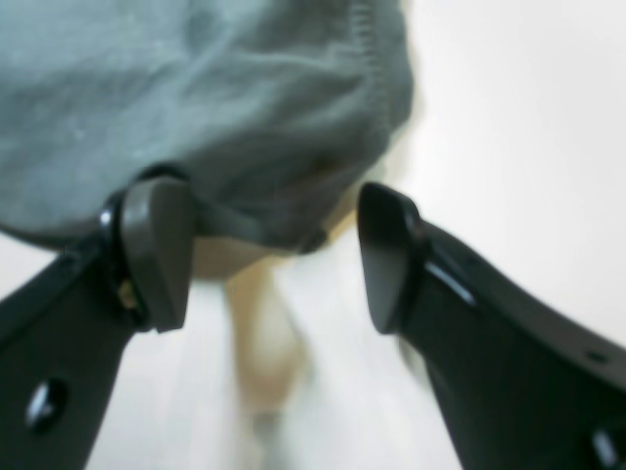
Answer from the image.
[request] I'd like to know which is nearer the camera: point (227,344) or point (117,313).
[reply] I'd say point (117,313).
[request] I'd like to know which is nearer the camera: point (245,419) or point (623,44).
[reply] I'd say point (245,419).
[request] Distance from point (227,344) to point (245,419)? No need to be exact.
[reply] Approximately 27mm.
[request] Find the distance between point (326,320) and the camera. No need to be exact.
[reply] 134mm.
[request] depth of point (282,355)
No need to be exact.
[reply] Point (282,355) sits about 131mm away.
